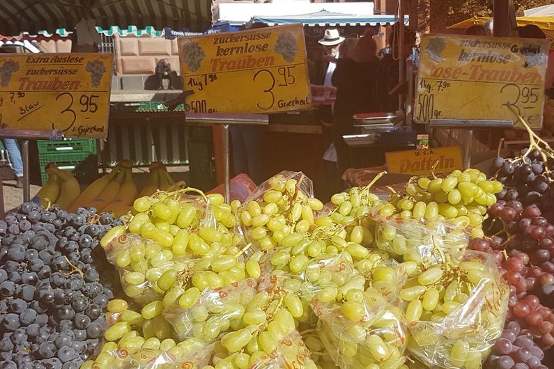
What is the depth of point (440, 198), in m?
1.970
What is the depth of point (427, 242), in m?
1.883
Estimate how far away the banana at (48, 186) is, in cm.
291.8
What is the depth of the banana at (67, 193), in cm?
293.6
